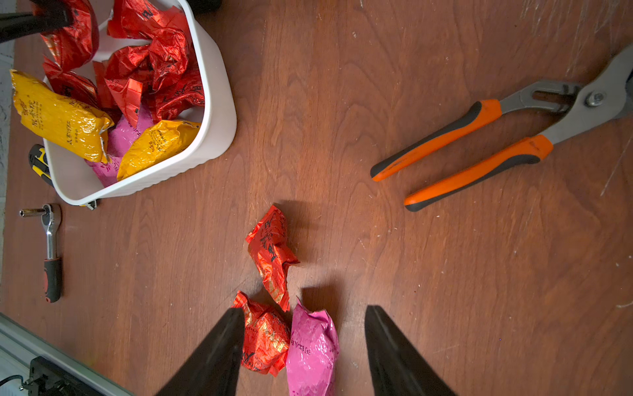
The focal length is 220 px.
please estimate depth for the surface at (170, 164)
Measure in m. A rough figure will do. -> Around 0.21 metres.
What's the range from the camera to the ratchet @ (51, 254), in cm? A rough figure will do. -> Maybe 36 centimetres.
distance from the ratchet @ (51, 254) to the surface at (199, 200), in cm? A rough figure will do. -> It comes to 30 centimetres.
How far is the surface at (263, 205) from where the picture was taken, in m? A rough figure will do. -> It's about 0.26 metres away.
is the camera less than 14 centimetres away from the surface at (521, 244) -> no
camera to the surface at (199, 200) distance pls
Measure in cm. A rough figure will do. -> Roughly 28 centimetres from the viewpoint.
